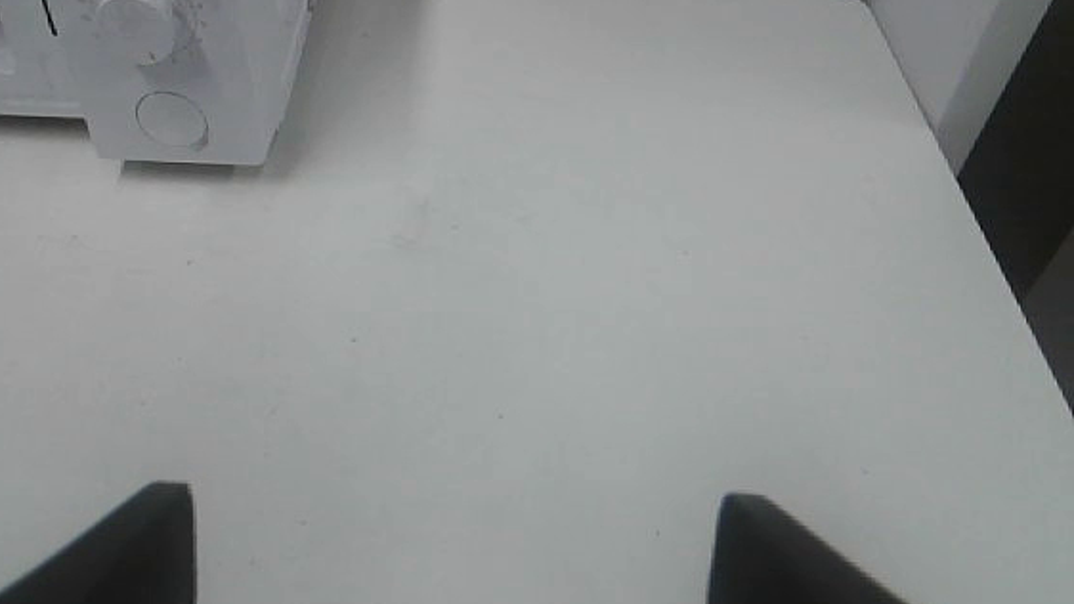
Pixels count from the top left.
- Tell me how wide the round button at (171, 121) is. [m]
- It's about 0.035m across.
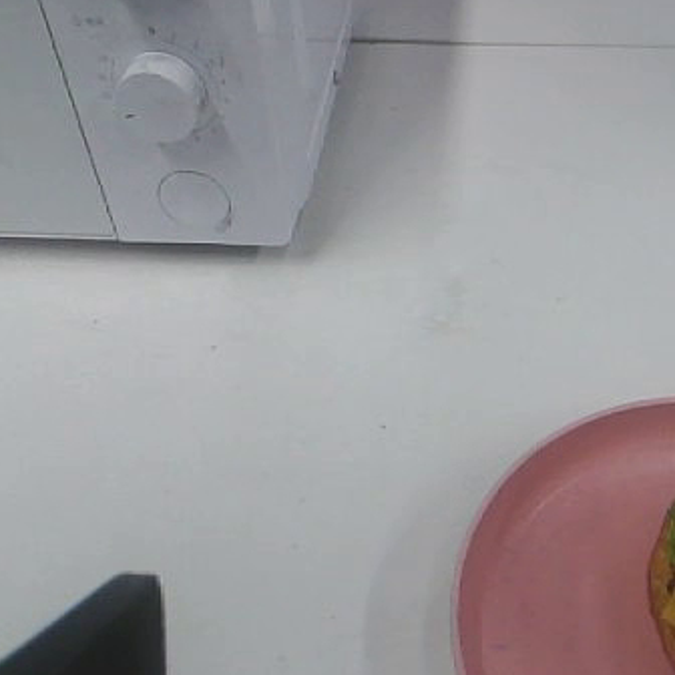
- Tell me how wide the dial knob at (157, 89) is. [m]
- It's about 0.039m across.
